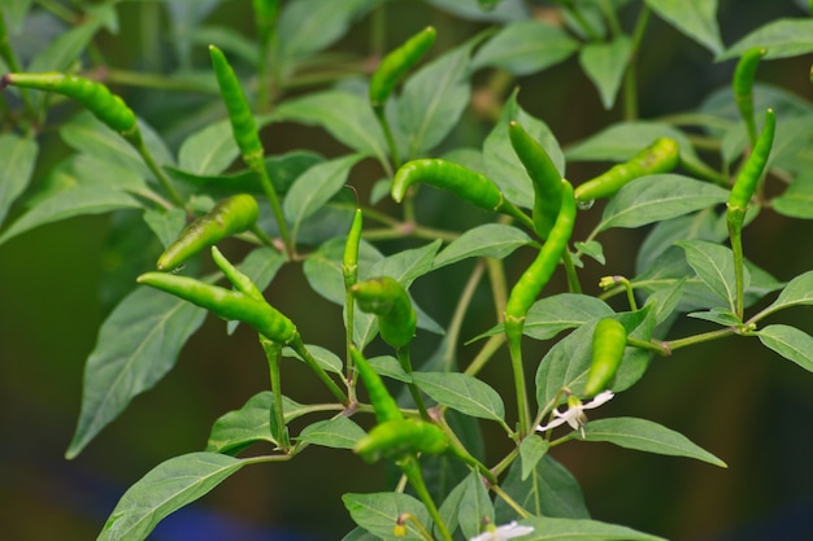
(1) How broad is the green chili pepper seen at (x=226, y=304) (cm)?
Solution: Close to 0.7 cm.
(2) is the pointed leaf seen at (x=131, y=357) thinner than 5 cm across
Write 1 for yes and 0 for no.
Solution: 1
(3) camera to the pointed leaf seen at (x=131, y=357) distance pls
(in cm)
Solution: It's about 46.2 cm away.
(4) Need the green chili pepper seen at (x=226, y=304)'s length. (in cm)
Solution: Roughly 3.6 cm.
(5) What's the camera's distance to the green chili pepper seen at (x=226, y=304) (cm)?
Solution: The green chili pepper seen at (x=226, y=304) sits about 34.3 cm away.
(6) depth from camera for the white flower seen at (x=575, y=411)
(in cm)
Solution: Estimated at 35.8 cm.
